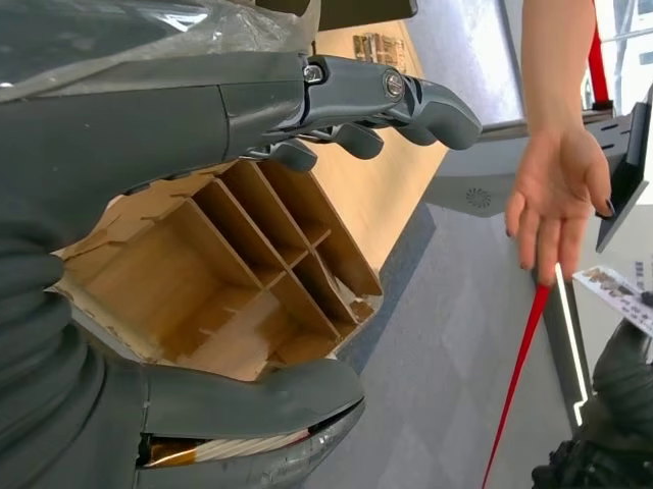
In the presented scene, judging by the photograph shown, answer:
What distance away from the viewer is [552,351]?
10.661 ft

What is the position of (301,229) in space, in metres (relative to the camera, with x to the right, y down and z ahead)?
(-0.019, -0.011, 0.345)

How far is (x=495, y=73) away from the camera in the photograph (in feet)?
7.671

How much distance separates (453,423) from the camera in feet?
6.864

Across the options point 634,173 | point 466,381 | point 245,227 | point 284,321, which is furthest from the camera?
point 466,381

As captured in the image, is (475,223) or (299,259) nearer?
(299,259)

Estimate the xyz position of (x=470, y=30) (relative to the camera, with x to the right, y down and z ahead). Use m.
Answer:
(0.699, -1.038, 2.085)

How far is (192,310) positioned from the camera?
13.61 inches

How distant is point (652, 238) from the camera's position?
2.312 metres

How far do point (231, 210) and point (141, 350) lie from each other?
0.124 m

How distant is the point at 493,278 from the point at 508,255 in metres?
0.293

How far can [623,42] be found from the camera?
2607mm

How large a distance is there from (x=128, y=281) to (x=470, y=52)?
2180 mm

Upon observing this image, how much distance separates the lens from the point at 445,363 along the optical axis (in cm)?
202.1

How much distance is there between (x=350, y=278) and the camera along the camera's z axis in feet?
1.275

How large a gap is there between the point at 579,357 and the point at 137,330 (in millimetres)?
3505

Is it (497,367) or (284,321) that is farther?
(497,367)

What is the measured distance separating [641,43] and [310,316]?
3.206 metres

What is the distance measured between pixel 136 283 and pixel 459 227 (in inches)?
77.30

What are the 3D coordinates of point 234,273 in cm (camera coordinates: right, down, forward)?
(-6.7, 2.1, 33.1)

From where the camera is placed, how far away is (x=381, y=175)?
581 mm

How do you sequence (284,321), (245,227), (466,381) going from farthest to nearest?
(466,381)
(284,321)
(245,227)

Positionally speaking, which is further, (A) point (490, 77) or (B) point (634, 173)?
(A) point (490, 77)
